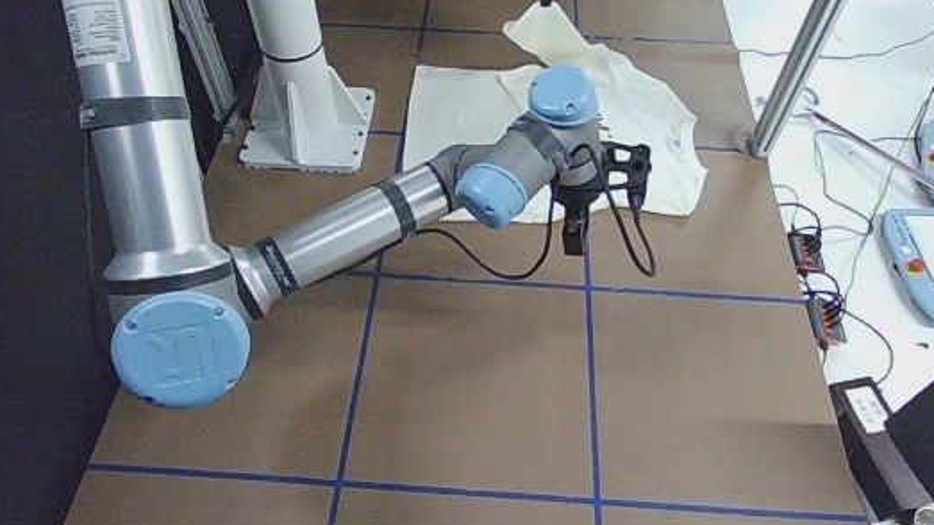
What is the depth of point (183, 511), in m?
0.994
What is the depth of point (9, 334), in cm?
90.0
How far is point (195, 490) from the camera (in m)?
1.010
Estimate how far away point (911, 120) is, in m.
1.650
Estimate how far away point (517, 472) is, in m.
1.029
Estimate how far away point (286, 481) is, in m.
1.021
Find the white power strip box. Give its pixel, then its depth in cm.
(865, 402), 113.9 cm
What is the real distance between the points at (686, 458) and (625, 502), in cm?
12.8
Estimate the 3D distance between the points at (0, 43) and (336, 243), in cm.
50.9
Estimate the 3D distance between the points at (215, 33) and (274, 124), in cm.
21.6
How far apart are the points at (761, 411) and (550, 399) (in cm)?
34.7
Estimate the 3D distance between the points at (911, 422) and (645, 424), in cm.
38.0
